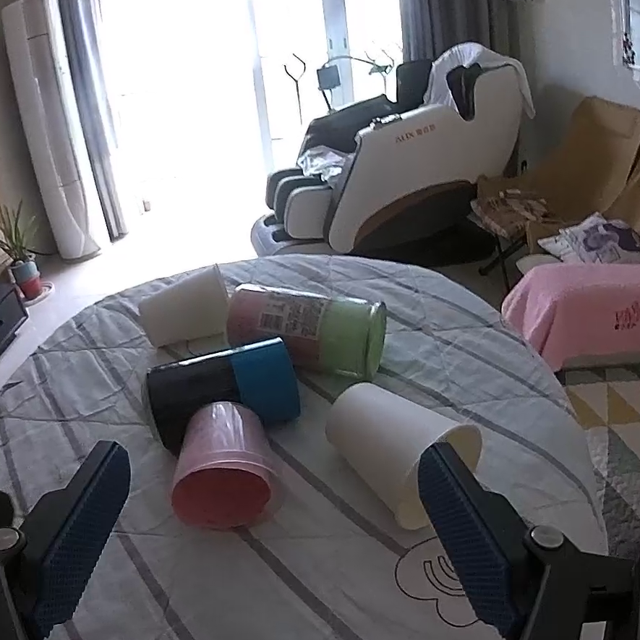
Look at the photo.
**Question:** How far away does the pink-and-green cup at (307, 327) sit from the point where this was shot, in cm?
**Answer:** Estimated at 35.7cm.

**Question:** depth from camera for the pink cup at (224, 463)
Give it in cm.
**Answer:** Depth: 24.1cm.

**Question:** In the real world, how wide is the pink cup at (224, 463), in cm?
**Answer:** roughly 5.7cm

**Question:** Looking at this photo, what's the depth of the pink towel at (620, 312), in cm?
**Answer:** It's about 70.5cm away.

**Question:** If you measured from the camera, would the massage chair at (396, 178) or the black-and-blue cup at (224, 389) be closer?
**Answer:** Going with the black-and-blue cup.

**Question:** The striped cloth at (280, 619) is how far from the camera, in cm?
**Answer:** About 21.0cm.

